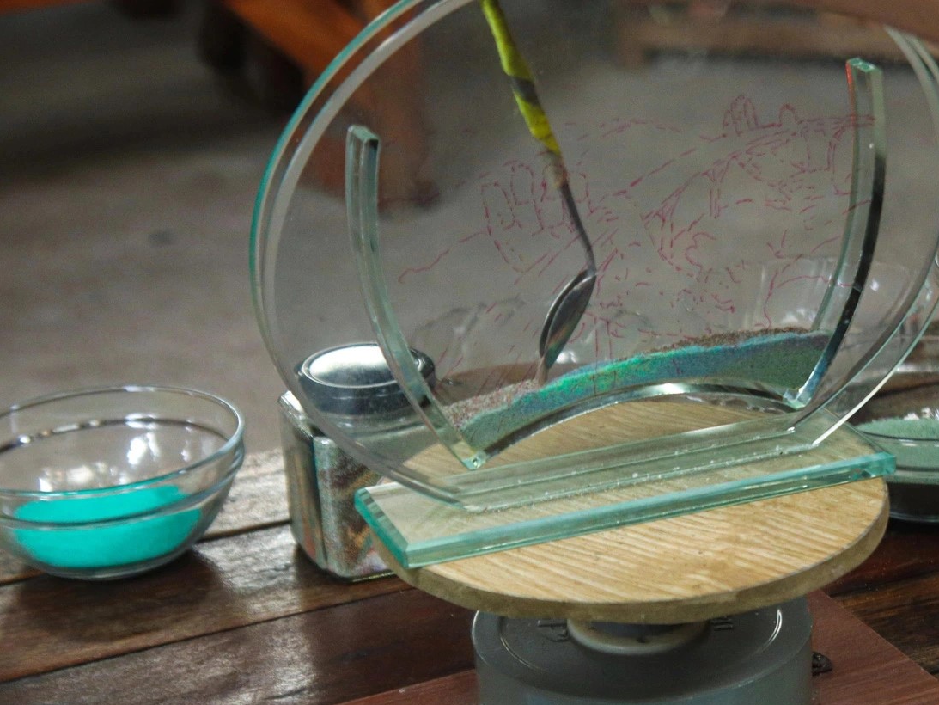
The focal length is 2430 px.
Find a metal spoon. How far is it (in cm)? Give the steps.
Pixel: (568, 297)
Opposite edges: (545, 381), (564, 169)
Span in pixels = sqrt((564 - 545)**2 + (381 - 169)**2) = 213 px
True span ~ 7.5 cm
Depth = focal length * true span / span in pixels = 2430 * 7.5 / 213 = 85.6 cm
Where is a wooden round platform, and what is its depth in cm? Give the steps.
Pixel: (676, 561)
Opposite edges: (408, 582), (882, 530)
Span in pixels = sqrt((882 - 408)**2 + (582 - 530)**2) = 477 px
True span ~ 15.5 cm
Depth = focal length * true span / span in pixels = 2430 * 15.5 / 477 = 79.0 cm
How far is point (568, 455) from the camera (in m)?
0.859
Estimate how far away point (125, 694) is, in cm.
91.1
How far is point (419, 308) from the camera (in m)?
0.820
